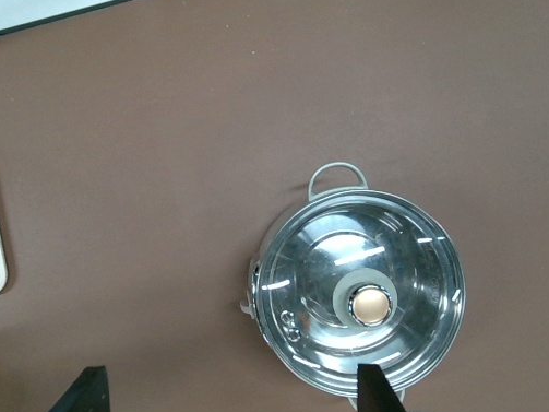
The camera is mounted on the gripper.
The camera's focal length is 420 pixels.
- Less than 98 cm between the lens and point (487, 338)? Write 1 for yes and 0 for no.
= 1
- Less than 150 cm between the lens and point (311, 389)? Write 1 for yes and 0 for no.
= 1
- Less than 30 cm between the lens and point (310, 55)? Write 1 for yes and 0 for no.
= 0
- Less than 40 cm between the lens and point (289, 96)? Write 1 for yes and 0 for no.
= 0
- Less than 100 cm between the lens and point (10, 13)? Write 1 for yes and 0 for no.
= 1
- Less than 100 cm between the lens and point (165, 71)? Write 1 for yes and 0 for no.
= 1
